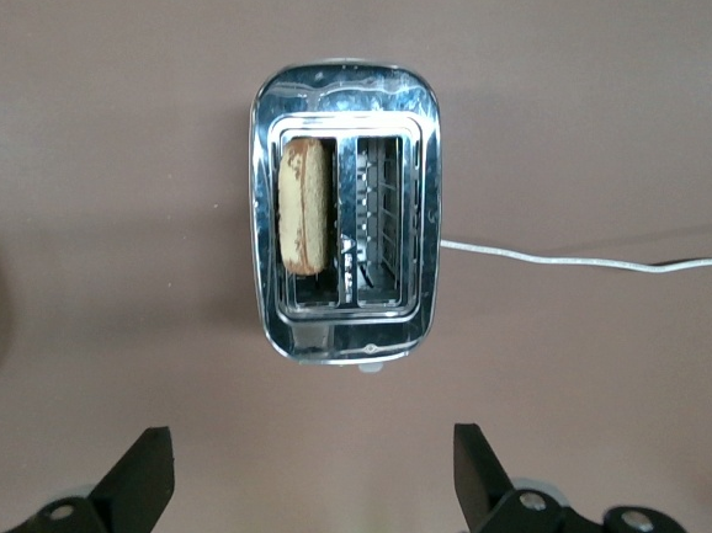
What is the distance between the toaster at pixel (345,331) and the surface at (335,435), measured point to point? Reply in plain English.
distance from the toaster at pixel (345,331) to the surface at (335,435) is roughly 28.1 centimetres
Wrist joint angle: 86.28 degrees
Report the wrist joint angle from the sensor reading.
The wrist joint angle is 86.28 degrees.
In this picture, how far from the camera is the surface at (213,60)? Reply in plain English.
The camera is separated from the surface at (213,60) by 50.9 centimetres.
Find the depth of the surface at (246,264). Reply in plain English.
The camera's distance to the surface at (246,264) comes out to 56.3 centimetres.
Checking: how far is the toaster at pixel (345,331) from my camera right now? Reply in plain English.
The estimated depth of the toaster at pixel (345,331) from the camera is 40.1 centimetres.
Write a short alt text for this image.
A slice of bread sits in a shiny metal toaster, seen from above on a plain brownish surface.
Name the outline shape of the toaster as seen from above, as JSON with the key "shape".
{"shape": "rounded rectangle"}
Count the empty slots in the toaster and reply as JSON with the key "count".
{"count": 1}
